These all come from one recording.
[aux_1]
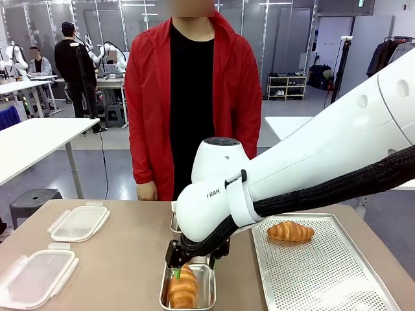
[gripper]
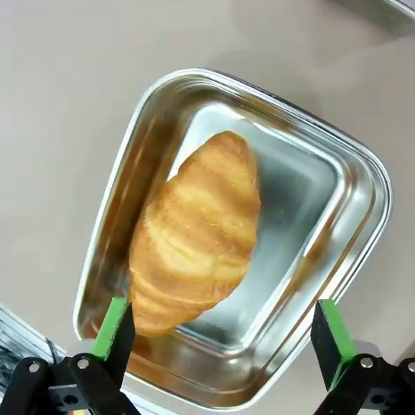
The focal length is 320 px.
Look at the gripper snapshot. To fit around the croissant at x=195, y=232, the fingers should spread 6.8 cm.
